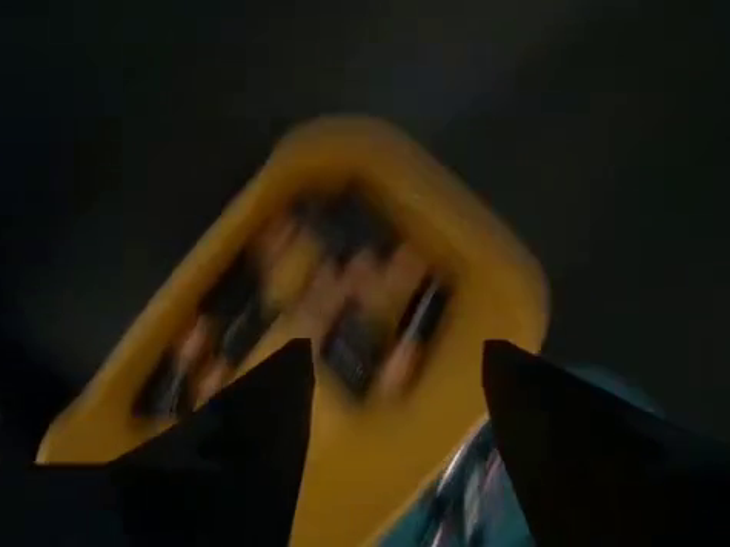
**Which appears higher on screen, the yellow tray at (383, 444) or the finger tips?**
the finger tips

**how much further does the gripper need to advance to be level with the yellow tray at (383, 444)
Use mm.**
~59 millimetres

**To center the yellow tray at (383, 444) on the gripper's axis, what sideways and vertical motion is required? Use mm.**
right by 3 millimetres and down by 69 millimetres

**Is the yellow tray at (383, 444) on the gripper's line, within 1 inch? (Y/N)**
N

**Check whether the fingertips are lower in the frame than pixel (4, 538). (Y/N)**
N

